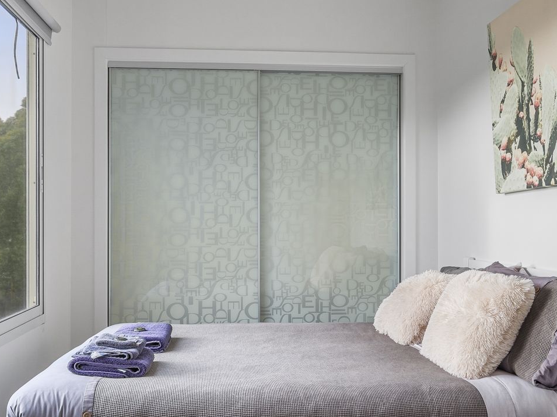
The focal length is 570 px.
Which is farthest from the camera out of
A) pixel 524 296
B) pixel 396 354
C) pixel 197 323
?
pixel 197 323

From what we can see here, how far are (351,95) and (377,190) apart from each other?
0.68 meters

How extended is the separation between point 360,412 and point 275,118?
247 centimetres

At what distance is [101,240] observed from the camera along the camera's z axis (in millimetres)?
3772

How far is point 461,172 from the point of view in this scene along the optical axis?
3551 millimetres

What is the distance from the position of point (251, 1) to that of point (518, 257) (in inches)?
93.5

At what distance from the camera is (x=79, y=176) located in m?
3.81

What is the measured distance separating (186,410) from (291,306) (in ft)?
6.89

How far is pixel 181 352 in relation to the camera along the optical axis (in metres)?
2.53

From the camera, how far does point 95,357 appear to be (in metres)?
2.10

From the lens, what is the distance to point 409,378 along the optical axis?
2055mm

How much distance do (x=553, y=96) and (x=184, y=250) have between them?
2.42 meters

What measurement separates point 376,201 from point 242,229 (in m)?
0.96

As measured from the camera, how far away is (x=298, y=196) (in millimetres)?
3952

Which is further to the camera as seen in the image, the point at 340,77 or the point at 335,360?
the point at 340,77

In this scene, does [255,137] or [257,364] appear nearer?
[257,364]

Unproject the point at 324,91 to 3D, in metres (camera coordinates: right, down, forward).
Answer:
(0.32, -0.81, 3.99)

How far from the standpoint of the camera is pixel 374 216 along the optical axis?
3.99m

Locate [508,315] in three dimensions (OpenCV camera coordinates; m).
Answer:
(0.85, 0.40, 2.09)

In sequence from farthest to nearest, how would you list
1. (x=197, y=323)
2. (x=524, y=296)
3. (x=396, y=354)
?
(x=197, y=323), (x=396, y=354), (x=524, y=296)

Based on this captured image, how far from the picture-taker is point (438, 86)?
155 inches

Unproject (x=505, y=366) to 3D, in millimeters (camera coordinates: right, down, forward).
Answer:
(881, 615, 2186)

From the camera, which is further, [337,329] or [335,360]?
[337,329]
